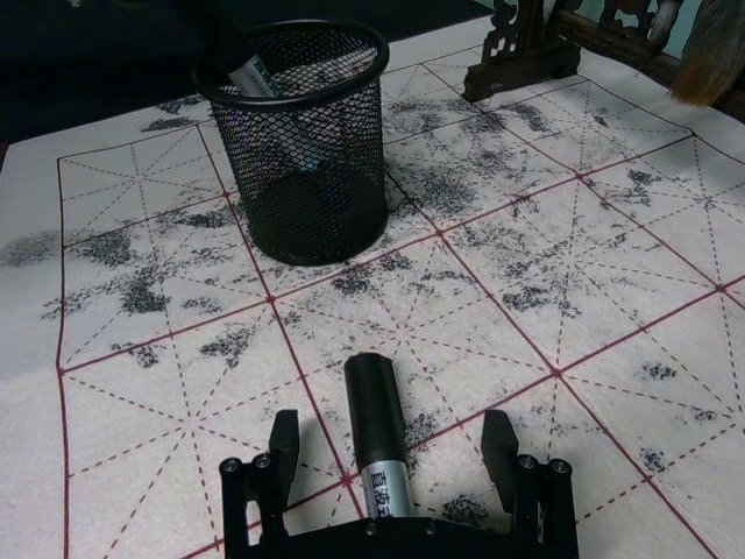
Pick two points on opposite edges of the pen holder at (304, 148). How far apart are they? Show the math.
True size ≈ 12.6 cm
Edge pixels: (290, 22), (290, 263)
Size in pixels = 263 - 22 = 241 px
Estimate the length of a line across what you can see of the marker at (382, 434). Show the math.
True size ≈ 1.9 cm
Edge pixels: (353, 439), (402, 432)
Size in pixels = √((402 - 353)² + (439 - 432)²) = 49 px
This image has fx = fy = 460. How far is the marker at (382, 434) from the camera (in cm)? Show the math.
Distance = focal length × true size / size in pixels = 460 × 1.9 / 49 = 17.8 cm
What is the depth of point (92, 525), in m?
0.170
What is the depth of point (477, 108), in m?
0.351
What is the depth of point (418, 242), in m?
0.259
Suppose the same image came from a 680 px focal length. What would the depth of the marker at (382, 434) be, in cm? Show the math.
Distance = focal length × true size / size in pixels = 680 × 1.9 / 49 = 26.4 cm
